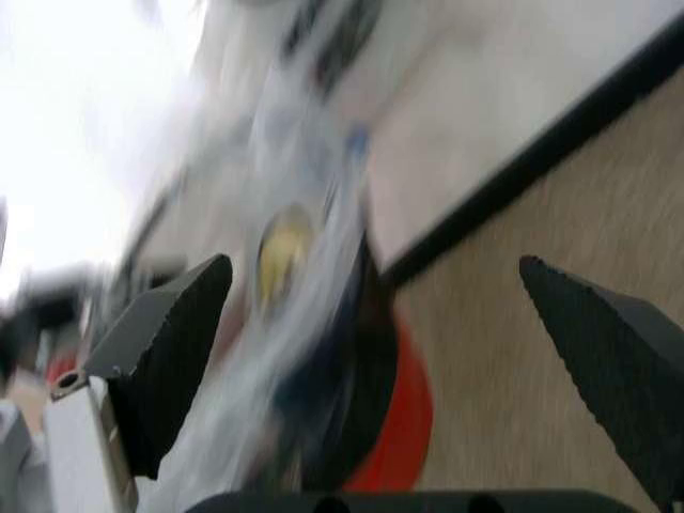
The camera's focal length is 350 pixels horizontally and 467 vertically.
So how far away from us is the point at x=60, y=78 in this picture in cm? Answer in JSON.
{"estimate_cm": 45.7}
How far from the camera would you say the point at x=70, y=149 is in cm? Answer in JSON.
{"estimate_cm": 52.0}
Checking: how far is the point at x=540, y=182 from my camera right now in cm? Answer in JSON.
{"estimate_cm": 47.4}
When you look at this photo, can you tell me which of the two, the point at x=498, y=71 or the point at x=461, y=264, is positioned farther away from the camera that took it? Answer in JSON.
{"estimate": "point at x=461, y=264"}
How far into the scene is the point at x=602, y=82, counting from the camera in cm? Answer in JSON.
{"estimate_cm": 40.3}
